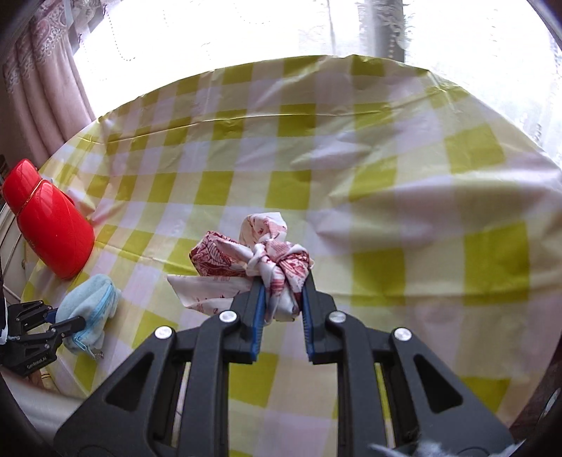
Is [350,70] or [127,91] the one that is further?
[127,91]

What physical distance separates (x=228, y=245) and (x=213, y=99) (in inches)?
12.66

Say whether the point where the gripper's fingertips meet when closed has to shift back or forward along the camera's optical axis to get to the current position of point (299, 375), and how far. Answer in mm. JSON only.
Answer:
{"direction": "forward", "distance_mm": 21}

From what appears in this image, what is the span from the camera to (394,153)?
0.21 m

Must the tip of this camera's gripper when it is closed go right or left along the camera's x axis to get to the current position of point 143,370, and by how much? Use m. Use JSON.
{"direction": "left", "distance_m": 0.047}

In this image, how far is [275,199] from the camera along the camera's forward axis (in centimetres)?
27.5

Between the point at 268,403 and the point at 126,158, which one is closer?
the point at 268,403

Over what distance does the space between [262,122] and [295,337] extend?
0.953 feet

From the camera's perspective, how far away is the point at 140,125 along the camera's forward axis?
372 millimetres

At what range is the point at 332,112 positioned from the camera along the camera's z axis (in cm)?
28.3

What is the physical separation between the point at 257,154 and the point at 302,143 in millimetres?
67

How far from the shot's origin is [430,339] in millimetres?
123

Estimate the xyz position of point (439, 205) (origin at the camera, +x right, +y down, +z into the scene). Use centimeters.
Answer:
(12.4, -1.0, 14.1)

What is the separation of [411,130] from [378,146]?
47mm

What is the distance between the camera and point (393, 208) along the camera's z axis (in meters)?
0.18

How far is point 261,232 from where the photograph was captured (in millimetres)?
132

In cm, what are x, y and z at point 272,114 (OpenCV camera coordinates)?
(-1.8, -15.8, 30.4)

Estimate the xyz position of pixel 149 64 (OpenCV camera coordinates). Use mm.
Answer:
(-336, -382, 354)

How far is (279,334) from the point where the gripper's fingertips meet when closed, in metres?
0.09

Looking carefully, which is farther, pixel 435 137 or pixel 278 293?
pixel 435 137

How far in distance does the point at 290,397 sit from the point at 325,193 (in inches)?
8.81

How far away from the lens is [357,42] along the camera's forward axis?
27.2 centimetres

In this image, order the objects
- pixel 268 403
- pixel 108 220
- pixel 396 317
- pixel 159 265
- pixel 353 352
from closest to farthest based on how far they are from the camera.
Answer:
pixel 353 352, pixel 268 403, pixel 396 317, pixel 159 265, pixel 108 220

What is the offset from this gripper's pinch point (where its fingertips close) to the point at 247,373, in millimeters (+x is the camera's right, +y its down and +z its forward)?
(-34, 103, 27)

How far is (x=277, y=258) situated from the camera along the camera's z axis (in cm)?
11.0

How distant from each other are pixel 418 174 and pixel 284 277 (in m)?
0.15

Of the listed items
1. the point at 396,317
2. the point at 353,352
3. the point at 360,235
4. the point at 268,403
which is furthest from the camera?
the point at 360,235
